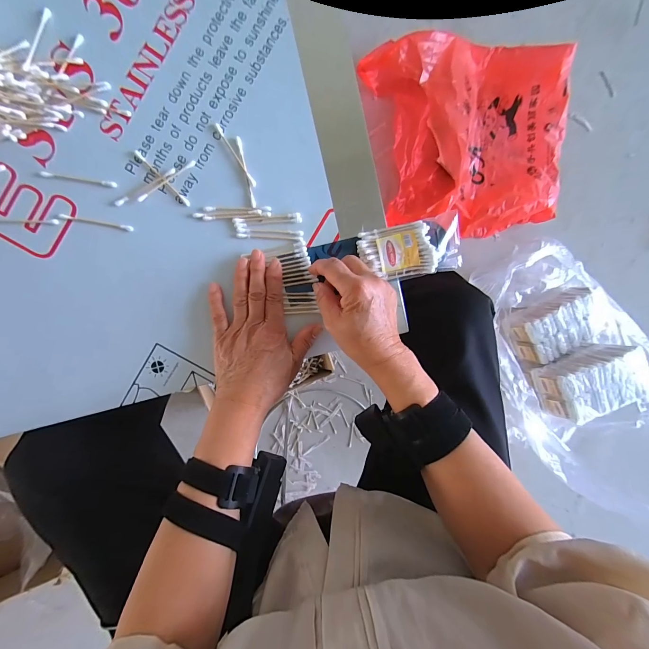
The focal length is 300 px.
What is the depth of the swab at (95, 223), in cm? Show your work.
Edges: (56, 216), (134, 230)
Real size ~ 8.4 cm
Size in the image = sqrt((134 - 56)**2 + (230 - 216)**2) = 79 px
Distance = focal length * real size / size in the image = 300 * 8.4 / 79 = 31.9 cm
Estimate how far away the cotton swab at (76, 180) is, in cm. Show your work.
Edges: (35, 173), (117, 186)
Real size ~ 8.6 cm
Size in the image = sqrt((117 - 35)**2 + (186 - 173)**2) = 83 px
Distance = focal length * real size / size in the image = 300 * 8.6 / 83 = 31.1 cm
